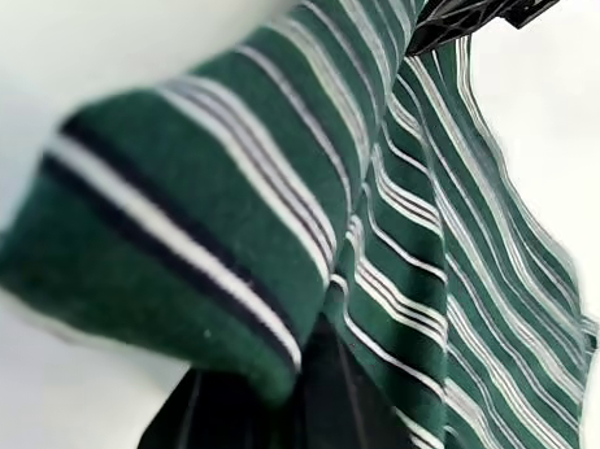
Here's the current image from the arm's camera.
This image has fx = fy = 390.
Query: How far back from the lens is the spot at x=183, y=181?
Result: Roughly 3.3 in.
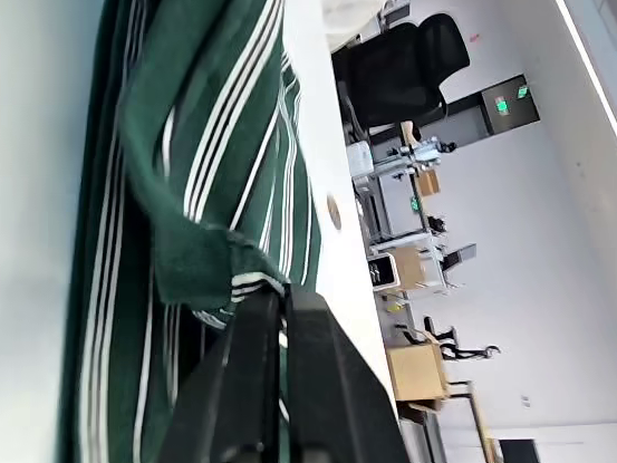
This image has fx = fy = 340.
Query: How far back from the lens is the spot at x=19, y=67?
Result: Roughly 4.7 in.
